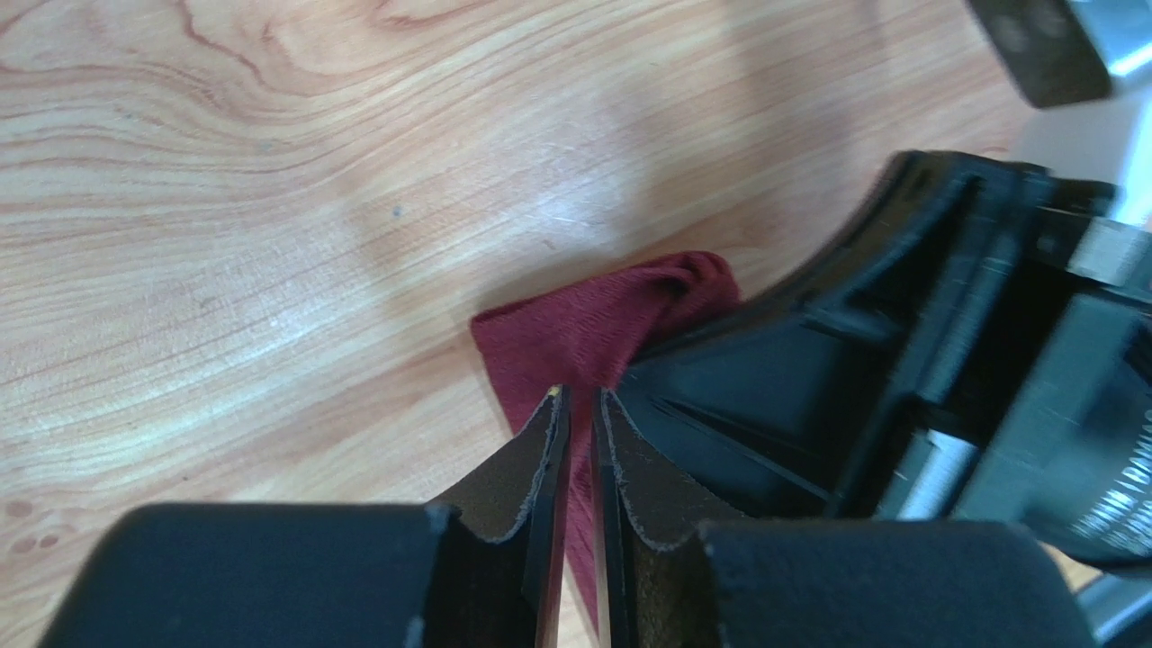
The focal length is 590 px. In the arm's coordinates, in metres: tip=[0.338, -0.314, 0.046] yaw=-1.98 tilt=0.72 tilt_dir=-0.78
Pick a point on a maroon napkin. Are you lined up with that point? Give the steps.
Maroon napkin: pixel (581, 331)
Going straight down, the gripper lands at: (558, 378)
Error right in the image ≈ 0.007 m
Error up in the image ≈ 0.015 m
Image right, in the arm's axes = (cos(yaw), sin(yaw)) = (cos(-1.98), sin(-1.98)) = (-0.398, -0.917)
Image up, in the arm's axes = (-sin(yaw), cos(yaw)) = (0.917, -0.398)
Move = error right × image right + error up × image up = 0.007 × (-0.398, -0.917) + 0.015 × (0.917, -0.398) = (0.011, -0.012) m
Goal = tip + move = (0.338, -0.314) + (0.011, -0.012) = (0.349, -0.326) m
Length of the move = √(0.011² + (-0.012)²) = 0.016 m
Lined up (within 0.02 m)? 0.016 < 0.02, so yes
